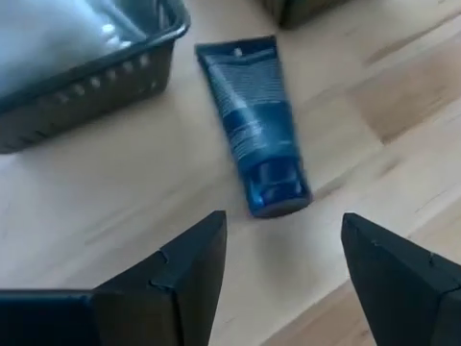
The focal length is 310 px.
How far must the arm move sideways so the gripper is aligned with the black slotted plastic basket at (0,128) in cm? Roughly is fine. left by 11 centimetres
The black slotted plastic basket at (0,128): how far in front of the fingers, along the direction the hand points in cm? Roughly is fine. ~2 centimetres
Break down the path from the hand to the blue tube at (241,63) into its three gripper-frame parts. Give it in cm. Roughly is fine. left by 2 centimetres, up by 5 centimetres, forward by 8 centimetres
Figure out if the end effector must move up or down in its own image frame to point at the black slotted plastic basket at (0,128). up
